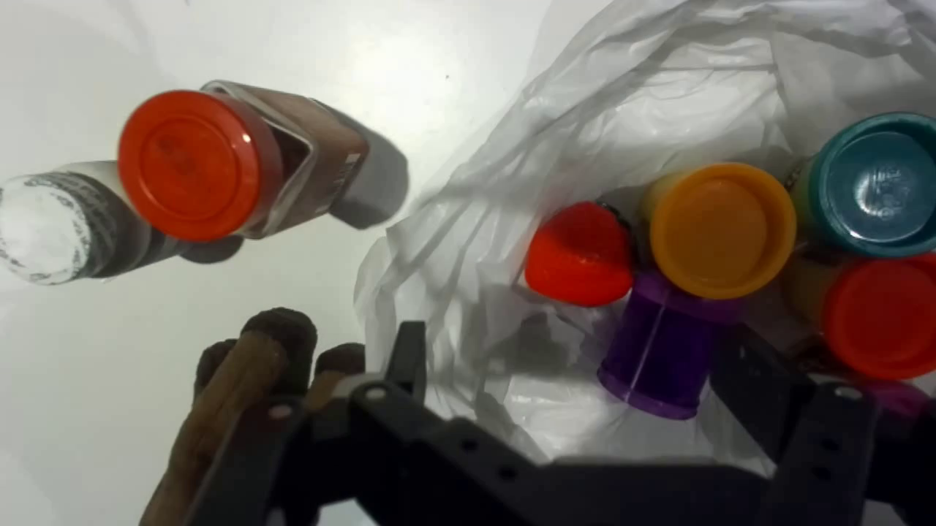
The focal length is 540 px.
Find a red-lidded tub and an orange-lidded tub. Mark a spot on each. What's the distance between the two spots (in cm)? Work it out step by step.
Red-lidded tub: at (888, 318), depth: about 20.7 cm
Orange-lidded tub: at (720, 230), depth: about 20.3 cm
Offset across the image: about 7.5 cm
Depth offset = 20.7 - 20.3 = 0.4 cm
Total distance = sqrt(offset across the image^2 + depth offset^2) = sqrt(7.5^2 + 0.4^2) = 7.5 cm
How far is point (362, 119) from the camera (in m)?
0.254
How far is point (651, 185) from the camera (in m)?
0.241
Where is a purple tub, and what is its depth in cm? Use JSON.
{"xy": [662, 351], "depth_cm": 22.8}
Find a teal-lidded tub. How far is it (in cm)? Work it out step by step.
Location: (882, 183)
Opposite edges: (864, 118), (864, 256)
Size in the image = 256 - 118 = 138 px
Physical size: about 4.9 cm
Depth = focal length * physical size / size in the image = 540 * 4.9 / 138 = 19.2 cm
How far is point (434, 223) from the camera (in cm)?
22.1
